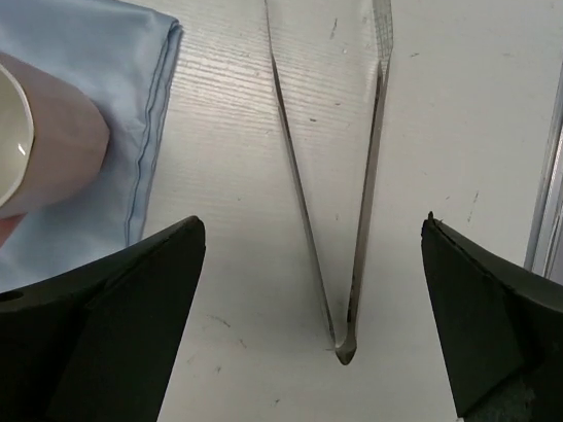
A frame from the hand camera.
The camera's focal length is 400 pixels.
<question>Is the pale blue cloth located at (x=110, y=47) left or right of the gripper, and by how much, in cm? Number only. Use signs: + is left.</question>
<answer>14</answer>
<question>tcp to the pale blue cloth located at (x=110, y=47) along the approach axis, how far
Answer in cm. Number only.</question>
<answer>15</answer>
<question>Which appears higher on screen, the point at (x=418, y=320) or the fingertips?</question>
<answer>the fingertips</answer>
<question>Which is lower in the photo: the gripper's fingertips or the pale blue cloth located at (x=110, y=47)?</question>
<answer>the gripper's fingertips</answer>
